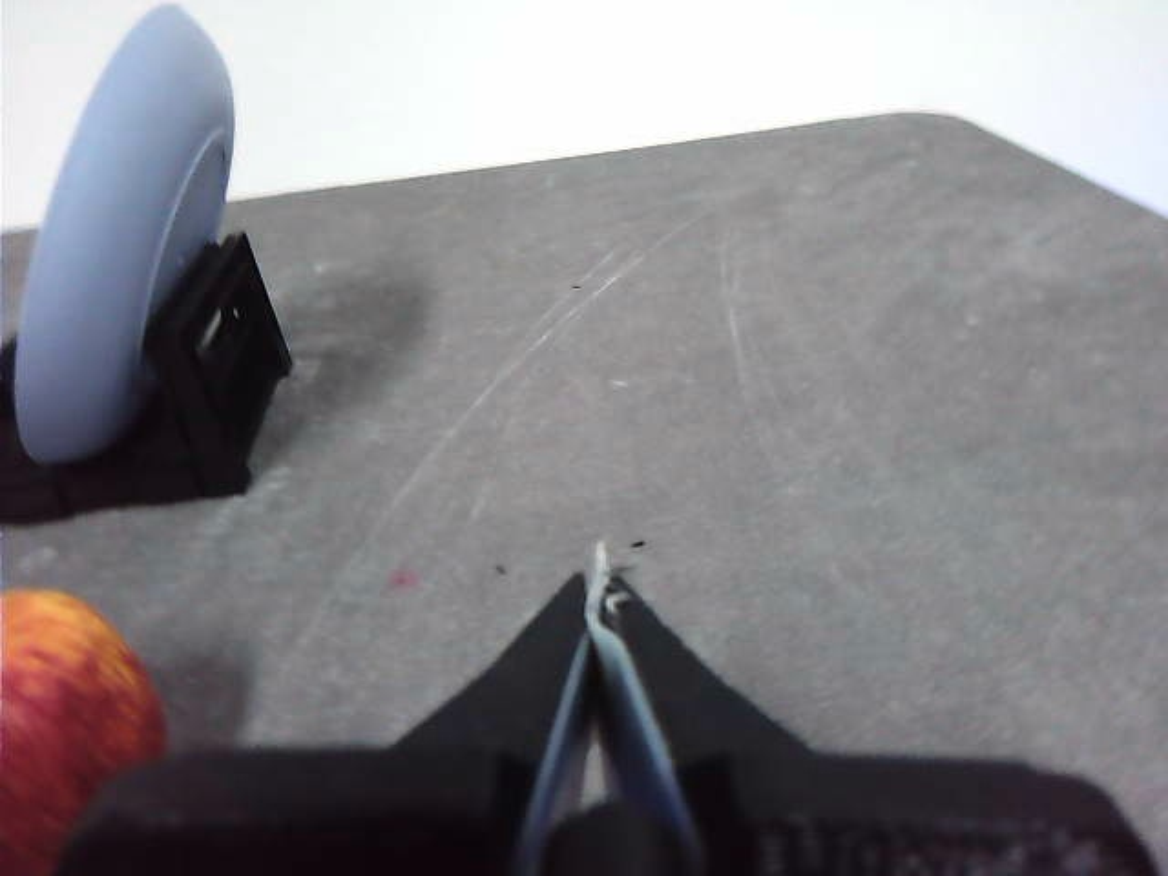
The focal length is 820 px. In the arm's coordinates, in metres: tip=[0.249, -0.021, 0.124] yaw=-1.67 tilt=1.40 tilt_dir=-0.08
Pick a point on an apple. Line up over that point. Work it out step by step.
Apple: at (79, 701)
Where the gripper would land: below the picture
Error right in the picture ~ -0.137 m
Error up in the picture ~ 0.042 m
Picture right, in the arm's axes = (cos(yaw), sin(yaw)) = (cos(-1.67), sin(-1.67)) = (-0.099, -0.995)
Picture up, in the arm's axes = (-sin(yaw), cos(yaw)) = (0.995, -0.099)
Move = error right * picture right + error up * picture up = -0.137 * (-0.099, -0.995) + 0.042 * (0.995, -0.099) = (0.055, 0.132) m
Goal = tip + move = (0.249, -0.021) + (0.055, 0.132) = (0.304, 0.111) m
Distance to move = sqrt(0.055**2 + 0.132**2) = 0.143 m
Lined up already (within 0.02 m)? 0.143 >= 0.02, so no
